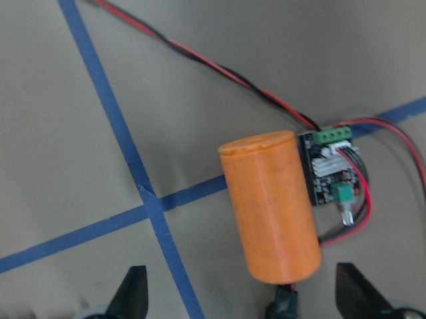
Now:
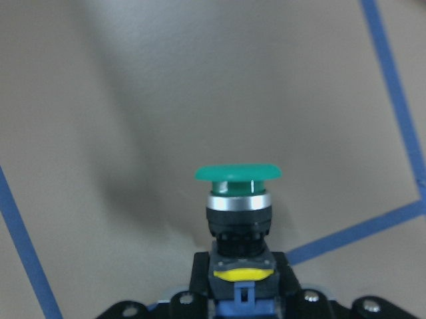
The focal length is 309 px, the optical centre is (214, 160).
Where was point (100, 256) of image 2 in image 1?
out of view
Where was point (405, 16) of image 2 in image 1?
[121, 33]
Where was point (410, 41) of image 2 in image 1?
[128, 56]
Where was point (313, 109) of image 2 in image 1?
[40, 123]
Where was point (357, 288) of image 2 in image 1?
[95, 282]
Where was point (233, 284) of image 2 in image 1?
out of view
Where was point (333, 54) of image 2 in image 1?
[54, 70]
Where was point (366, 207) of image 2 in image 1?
[96, 210]
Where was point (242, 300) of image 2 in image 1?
out of view
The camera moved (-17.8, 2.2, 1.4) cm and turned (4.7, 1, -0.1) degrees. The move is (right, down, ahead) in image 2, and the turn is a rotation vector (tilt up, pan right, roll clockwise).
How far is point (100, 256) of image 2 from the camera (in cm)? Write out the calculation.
Match in image 1: out of view, so can't triangulate
Estimated depth: about 18.6 cm
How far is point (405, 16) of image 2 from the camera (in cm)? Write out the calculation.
Match in image 1: (121, 33)
Lens distortion: small
Without the rotation = (121, 33) rotated by (-4.7, -1, 0.1) degrees = (118, 61)
Disparity in x = 118 - 405 = -287 px
Pixels from centre = 118 - 214 = -96 px
Depth = (focal length * move right - pixels from centre * move ahead) / disparity = (309 * (-17.8) - (-96) * 1.4) / (-287) = (-5500.2 - (-134.4)) / (-287) = -5365.8 / (-287) = 18.7 cm
